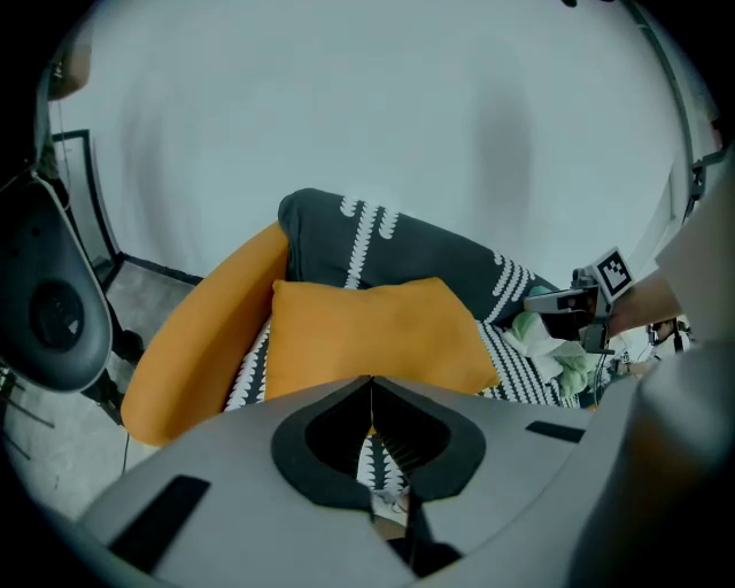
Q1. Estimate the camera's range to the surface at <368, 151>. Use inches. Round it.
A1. 16 in.

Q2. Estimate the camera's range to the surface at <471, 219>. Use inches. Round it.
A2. 21 in.

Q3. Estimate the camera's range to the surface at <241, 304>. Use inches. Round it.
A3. 11 in.

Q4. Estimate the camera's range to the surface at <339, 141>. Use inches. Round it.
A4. 16 in.

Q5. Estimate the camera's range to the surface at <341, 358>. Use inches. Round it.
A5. 11 in.

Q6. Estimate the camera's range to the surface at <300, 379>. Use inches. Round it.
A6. 10 in.

